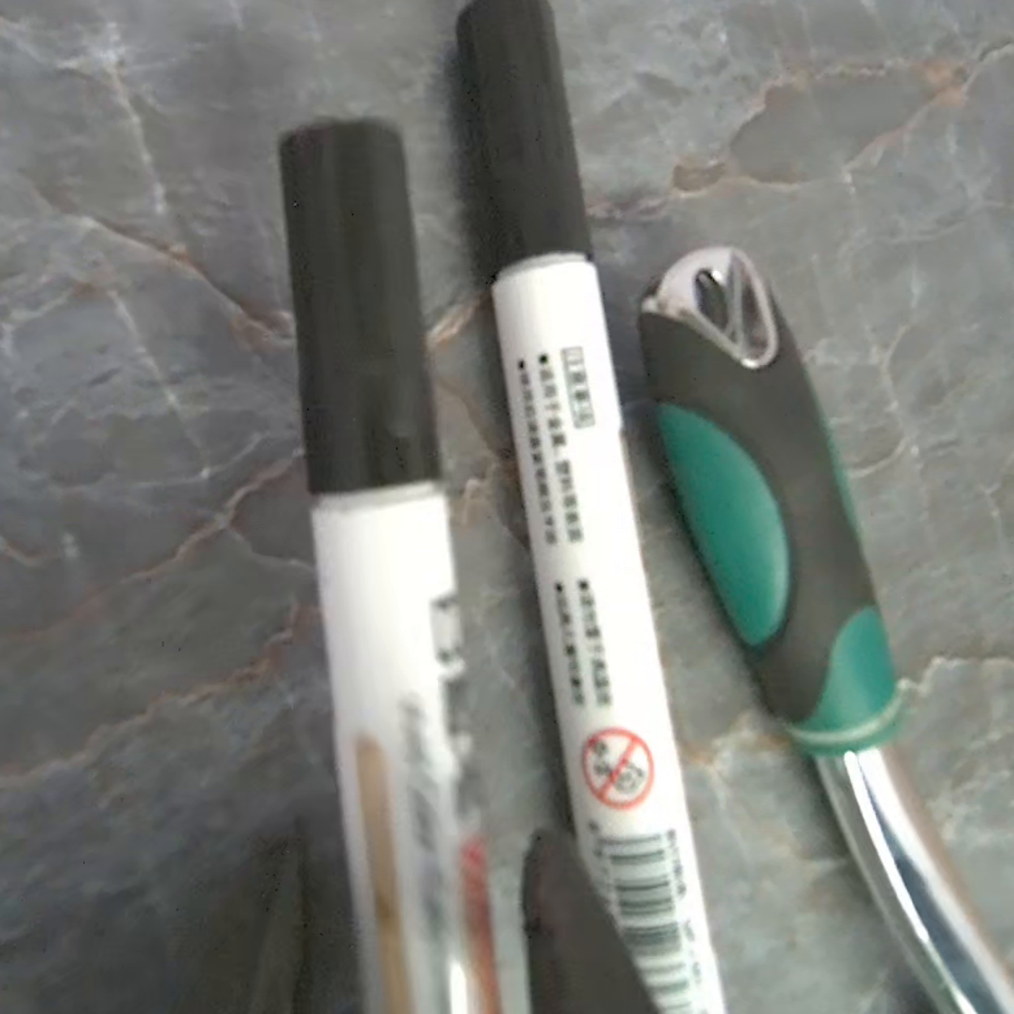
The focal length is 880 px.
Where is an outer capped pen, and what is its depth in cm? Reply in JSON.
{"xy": [376, 602], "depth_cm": 9.0}
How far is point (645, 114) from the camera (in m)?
0.136
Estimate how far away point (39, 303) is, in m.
0.099
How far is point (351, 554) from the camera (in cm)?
9.1
